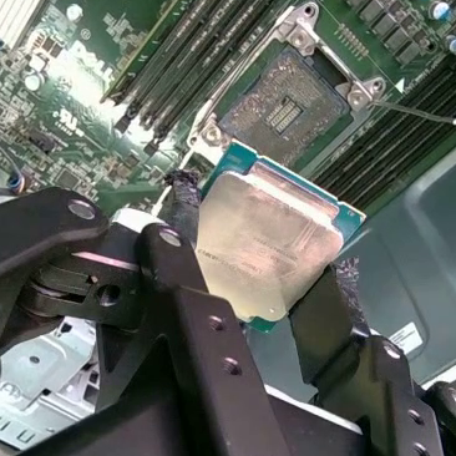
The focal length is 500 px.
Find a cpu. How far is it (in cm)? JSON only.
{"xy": [268, 237], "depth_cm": 14.2}
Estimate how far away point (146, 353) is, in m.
0.092
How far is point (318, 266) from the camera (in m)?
0.148
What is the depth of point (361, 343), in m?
0.127
